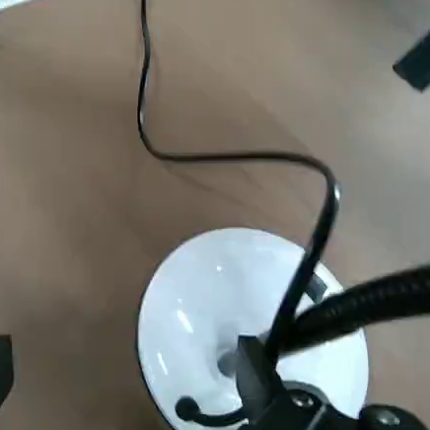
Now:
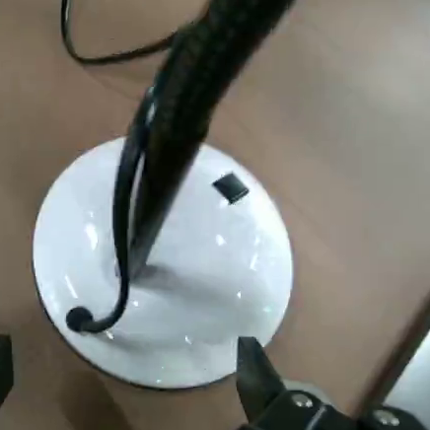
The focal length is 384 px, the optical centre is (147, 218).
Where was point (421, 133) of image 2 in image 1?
out of view
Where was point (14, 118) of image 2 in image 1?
[111, 210]
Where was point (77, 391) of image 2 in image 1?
out of view
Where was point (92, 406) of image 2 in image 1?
out of view
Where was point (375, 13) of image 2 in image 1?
[425, 98]
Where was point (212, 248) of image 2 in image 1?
hidden
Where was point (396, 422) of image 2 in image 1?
on the gripper
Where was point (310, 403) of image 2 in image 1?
on the gripper
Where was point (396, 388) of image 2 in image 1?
out of view
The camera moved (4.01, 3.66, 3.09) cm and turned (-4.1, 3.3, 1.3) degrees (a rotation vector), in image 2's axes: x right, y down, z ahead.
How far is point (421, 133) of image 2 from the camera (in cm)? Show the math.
In image 1: out of view, so can't triangulate
Depth ~ 28.9 cm
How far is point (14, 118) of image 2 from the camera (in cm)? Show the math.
In image 1: (111, 210)
Lens distortion: small
With the camera's turn undone = (111, 210) rotated by (4.1, -3.3, -1.3) degrees = (88, 183)
Disparity in x = 88 - 14 = 74 px
Pixels from centre = 88 - 147 = -59 px
Depth = (focal length * move right - pixels from centre * move ahead) / disparity = (384 * 4.01 - (-59) * 3.09) / 74 = (1539.84 - (-182.31)) / 74 = 1722.15 / 74 = 23.3 cm
